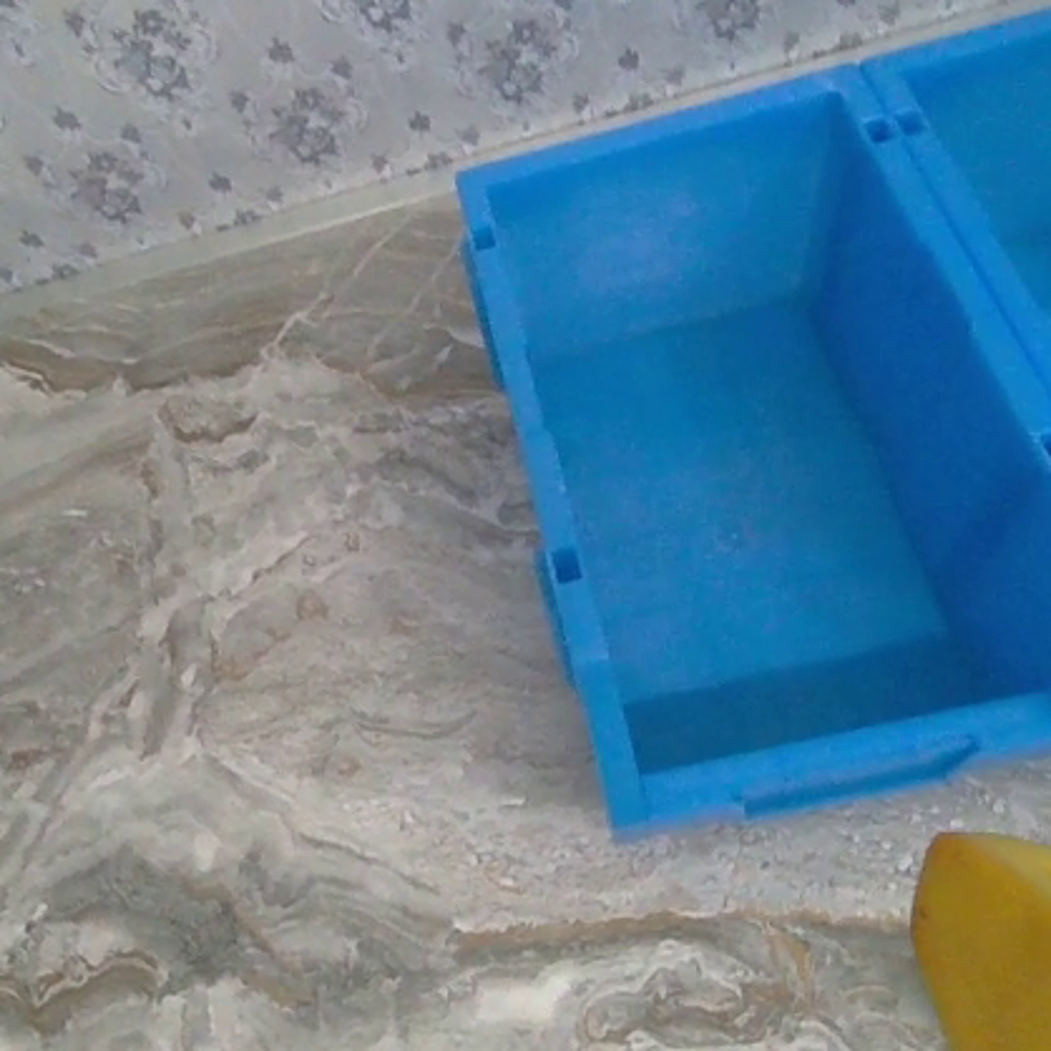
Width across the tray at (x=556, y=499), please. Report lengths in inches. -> About 5.9 in, judging by the image.
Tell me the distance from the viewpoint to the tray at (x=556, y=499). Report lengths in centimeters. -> I'd say 30.3 cm.
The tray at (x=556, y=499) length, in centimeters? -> Probably 24.6 cm.
